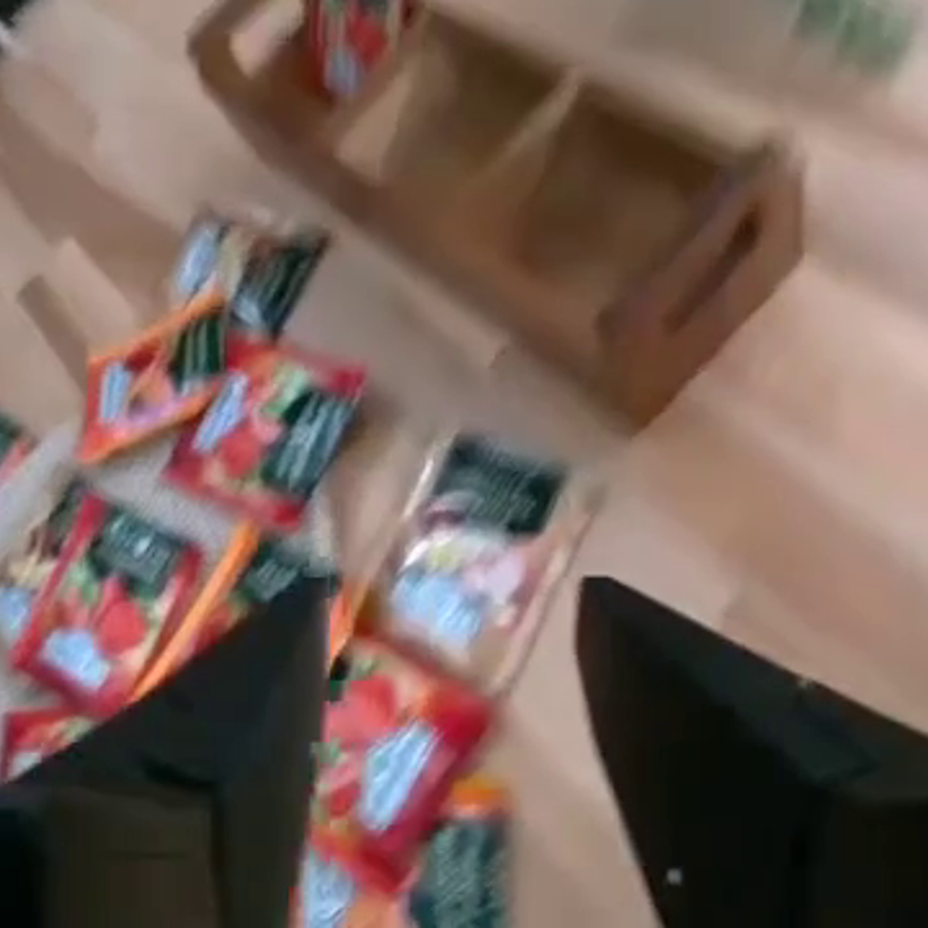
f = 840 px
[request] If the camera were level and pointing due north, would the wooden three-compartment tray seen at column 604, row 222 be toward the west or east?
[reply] East
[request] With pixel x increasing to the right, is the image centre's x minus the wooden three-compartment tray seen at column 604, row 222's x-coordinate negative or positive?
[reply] Negative
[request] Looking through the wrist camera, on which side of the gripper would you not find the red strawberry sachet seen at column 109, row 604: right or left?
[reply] Right
